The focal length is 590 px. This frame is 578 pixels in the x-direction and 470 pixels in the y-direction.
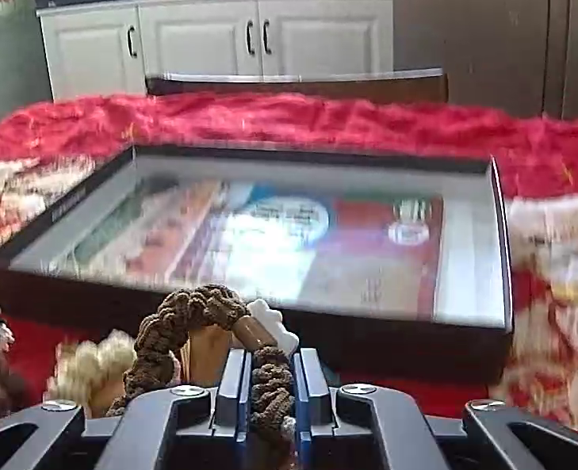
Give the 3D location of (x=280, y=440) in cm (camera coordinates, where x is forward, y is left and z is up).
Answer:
(12.7, 0.2, -4.6)

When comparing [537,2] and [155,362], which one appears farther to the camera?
[537,2]

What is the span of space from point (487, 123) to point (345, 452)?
59.3 centimetres

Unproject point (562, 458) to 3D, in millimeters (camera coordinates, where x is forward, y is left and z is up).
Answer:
(74, -39, -32)

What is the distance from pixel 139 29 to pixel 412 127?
64.69 inches

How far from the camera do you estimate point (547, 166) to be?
1.719 feet

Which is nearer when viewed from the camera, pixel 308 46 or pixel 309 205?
pixel 309 205

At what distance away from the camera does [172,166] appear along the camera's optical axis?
0.528m

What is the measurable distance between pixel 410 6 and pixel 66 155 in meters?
1.065

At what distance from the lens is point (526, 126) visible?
24.57 inches

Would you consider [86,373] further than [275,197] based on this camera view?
No

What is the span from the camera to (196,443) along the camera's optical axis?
8.8 centimetres

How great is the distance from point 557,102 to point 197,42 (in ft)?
3.961

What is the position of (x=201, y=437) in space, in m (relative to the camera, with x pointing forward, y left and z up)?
(0.090, 0.014, -0.032)

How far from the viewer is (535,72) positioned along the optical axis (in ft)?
4.481

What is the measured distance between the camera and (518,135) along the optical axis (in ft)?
1.987

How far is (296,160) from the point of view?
1.633 ft

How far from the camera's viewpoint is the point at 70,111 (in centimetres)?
75.0

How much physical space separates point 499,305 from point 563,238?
129 millimetres

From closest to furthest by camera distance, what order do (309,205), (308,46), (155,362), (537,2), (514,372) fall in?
(155,362)
(514,372)
(309,205)
(537,2)
(308,46)

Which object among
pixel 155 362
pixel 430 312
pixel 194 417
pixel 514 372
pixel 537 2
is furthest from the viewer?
pixel 537 2

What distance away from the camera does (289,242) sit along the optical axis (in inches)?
16.71

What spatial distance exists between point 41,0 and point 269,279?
2154 millimetres
